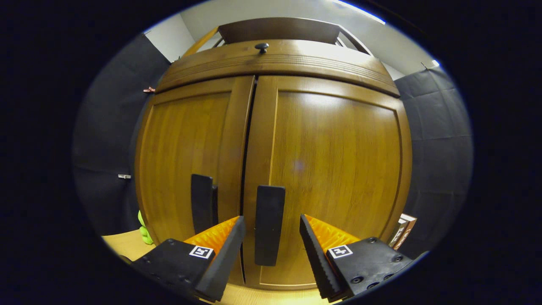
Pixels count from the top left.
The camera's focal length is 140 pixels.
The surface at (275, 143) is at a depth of seventeen centimetres.
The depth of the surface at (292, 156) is seventeen centimetres.
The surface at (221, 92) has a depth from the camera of nineteen centimetres.
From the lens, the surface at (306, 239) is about ten centimetres away.
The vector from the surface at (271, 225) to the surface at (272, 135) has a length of thirteen centimetres.
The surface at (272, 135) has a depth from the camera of seventeen centimetres.
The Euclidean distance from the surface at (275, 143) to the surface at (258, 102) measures seven centimetres.
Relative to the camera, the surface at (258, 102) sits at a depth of eighteen centimetres.
